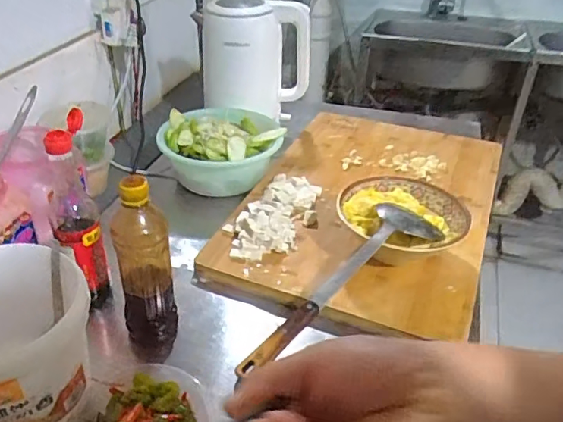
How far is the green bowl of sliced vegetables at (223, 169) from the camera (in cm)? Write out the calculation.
Endpoints: (155, 141), (283, 141)
Actual span ≈ 23.0 cm
Apparent span = 283 - 155 = 128 px
Focal length ≈ 520 px
Distance from the camera = focal length * actual span / apparent span = 520 * 23.0 / 128 = 93.4 cm
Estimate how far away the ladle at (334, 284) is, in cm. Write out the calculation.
Endpoints: (236, 373), (438, 227)
Actual span ≈ 30.6 cm
Apparent span = sqrt((438 - 236)^2 + (373 - 227)^2) = 249 px
Distance from the camera = focal length * actual span / apparent span = 520 * 30.6 / 249 = 63.9 cm
